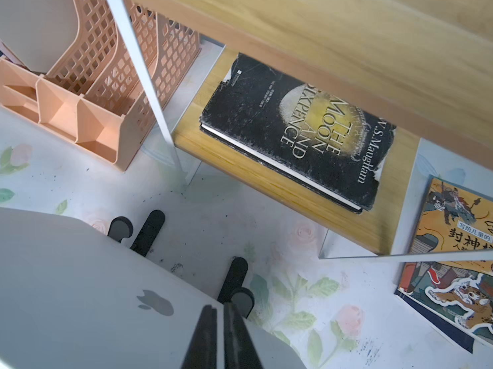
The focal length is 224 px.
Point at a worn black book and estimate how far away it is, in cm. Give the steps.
Location: (297, 131)
Edges: (217, 86), (377, 170)
Span in the image = √((377 - 217)² + (170 - 86)²) = 181 px
Real span ≈ 20.9 cm
Depth = focal length × real span / span in the image = 224 × 20.9 / 181 = 25.9 cm
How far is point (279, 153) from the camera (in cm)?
25.8
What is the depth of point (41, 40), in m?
0.358
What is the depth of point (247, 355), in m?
0.067
